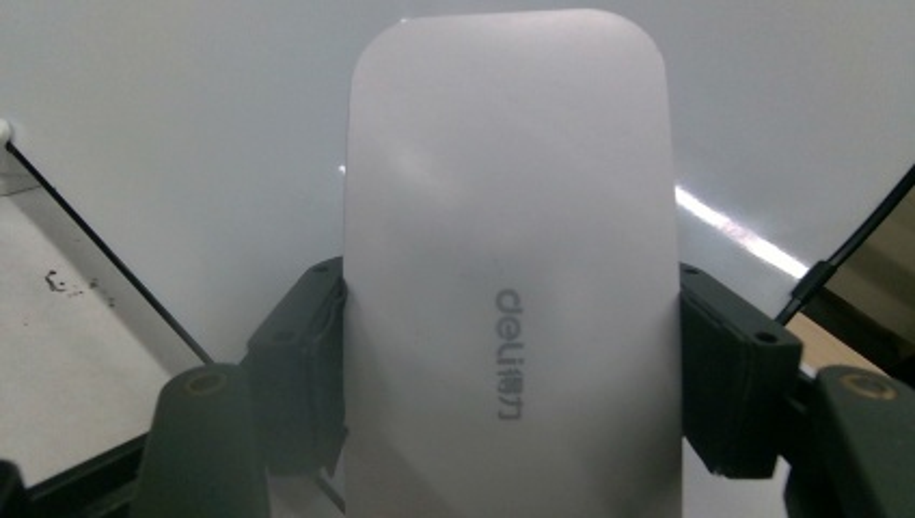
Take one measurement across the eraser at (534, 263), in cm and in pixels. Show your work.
Real size ~ 5.9 cm
Opposite edges: (344, 263), (676, 263)
Size in pixels = 676 - 344 = 332 px
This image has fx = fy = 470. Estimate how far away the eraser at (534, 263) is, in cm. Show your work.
Distance from the camera = focal length * real size / size in pixels = 470 * 5.9 / 332 = 8.4 cm
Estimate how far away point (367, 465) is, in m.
0.083
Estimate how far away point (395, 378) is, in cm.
8.3
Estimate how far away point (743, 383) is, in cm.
6.9
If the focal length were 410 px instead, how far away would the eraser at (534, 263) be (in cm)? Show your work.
Distance from the camera = focal length * real size / size in pixels = 410 * 5.9 / 332 = 7.3 cm
